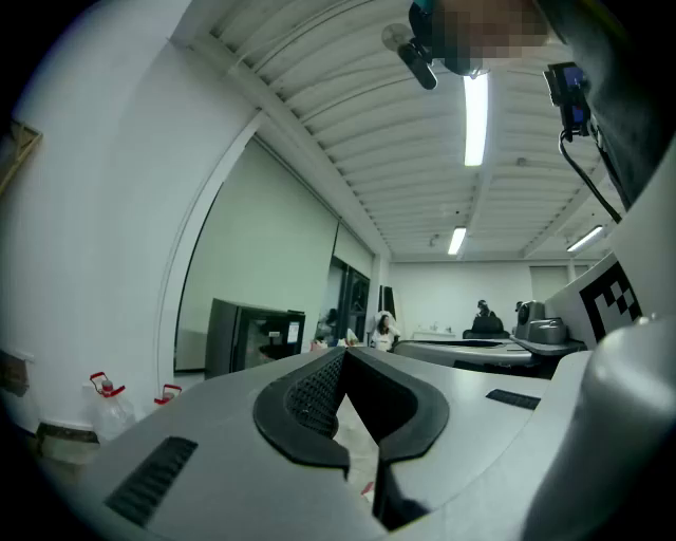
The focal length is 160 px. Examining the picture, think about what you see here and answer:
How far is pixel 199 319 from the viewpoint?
0.93 metres

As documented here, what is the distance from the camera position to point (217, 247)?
1.09 meters

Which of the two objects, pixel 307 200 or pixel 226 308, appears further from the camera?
pixel 307 200

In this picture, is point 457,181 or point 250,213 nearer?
point 250,213

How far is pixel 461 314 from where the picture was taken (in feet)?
11.58

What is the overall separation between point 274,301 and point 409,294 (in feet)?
12.37

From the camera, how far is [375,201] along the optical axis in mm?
2723

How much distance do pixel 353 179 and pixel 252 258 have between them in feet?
6.18

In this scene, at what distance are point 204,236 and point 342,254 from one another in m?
2.23

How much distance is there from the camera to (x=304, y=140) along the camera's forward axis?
153.0 centimetres

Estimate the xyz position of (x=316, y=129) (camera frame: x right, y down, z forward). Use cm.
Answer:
(-29.0, -168.1, 152.6)

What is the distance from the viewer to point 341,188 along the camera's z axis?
2292 mm

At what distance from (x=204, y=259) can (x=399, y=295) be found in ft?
14.43

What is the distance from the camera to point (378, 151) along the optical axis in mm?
1727

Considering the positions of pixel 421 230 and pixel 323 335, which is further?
pixel 421 230

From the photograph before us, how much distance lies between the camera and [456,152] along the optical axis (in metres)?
1.42

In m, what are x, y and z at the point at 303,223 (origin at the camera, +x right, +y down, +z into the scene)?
(-0.486, -0.612, 2.019)
